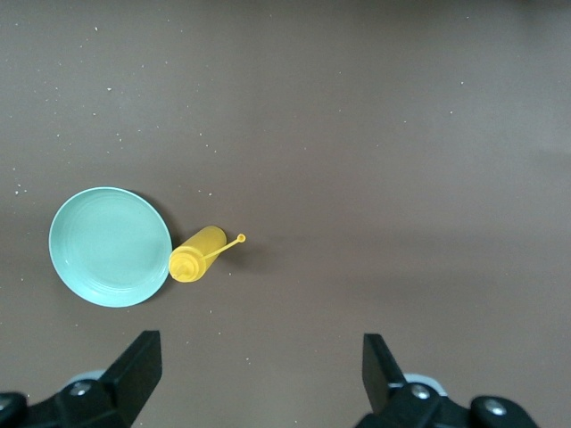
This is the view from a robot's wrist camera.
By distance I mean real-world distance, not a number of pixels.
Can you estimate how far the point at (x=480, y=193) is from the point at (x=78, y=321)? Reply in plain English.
The distance is about 71.1 centimeters.
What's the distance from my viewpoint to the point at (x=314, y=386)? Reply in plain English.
It's 60.8 centimeters away.
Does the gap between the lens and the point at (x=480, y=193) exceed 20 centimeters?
yep
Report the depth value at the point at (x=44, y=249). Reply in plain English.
The point at (x=44, y=249) sits about 57.6 centimeters away.
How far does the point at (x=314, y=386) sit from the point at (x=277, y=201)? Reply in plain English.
About 33.5 centimeters, straight-line.
